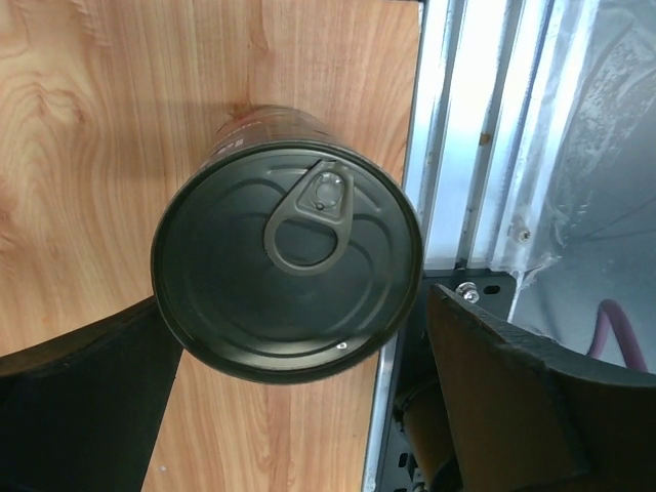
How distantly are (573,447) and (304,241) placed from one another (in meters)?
0.07

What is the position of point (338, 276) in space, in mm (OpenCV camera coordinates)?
(4, 9, 112)

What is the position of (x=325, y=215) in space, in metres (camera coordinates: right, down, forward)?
(0.000, -0.007, 0.104)

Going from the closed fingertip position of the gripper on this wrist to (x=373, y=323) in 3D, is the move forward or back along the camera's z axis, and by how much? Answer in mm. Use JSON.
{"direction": "back", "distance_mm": 30}

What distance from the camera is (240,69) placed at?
0.601ft

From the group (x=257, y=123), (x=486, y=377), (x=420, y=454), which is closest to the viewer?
(x=486, y=377)

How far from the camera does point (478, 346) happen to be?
101 mm

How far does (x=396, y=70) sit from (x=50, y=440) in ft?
0.63

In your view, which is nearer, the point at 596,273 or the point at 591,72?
the point at 591,72

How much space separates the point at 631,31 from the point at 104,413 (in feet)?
0.92

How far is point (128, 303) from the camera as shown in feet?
0.72

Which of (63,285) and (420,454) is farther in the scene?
(420,454)

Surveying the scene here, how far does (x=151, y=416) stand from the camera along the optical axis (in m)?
0.12

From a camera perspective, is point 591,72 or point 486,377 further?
point 591,72

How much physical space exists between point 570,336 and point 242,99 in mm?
273

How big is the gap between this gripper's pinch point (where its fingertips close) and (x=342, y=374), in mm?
136

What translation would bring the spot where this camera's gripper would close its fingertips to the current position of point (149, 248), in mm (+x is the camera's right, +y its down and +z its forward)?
(-87, -17, 61)

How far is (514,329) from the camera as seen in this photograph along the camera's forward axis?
0.10m

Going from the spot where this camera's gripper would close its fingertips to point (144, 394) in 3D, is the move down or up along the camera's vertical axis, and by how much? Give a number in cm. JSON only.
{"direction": "down", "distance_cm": 2.4}

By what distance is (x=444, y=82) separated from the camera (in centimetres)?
20.1

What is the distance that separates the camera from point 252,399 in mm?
262

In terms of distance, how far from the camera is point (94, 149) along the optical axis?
0.19 metres

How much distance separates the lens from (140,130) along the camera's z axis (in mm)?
187

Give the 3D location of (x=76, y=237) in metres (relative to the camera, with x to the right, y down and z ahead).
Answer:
(-0.127, -0.003, 0.202)

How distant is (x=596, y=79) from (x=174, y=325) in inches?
9.42

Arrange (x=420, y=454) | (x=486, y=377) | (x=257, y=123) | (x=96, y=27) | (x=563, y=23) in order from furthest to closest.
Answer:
(x=420, y=454) → (x=563, y=23) → (x=96, y=27) → (x=257, y=123) → (x=486, y=377)
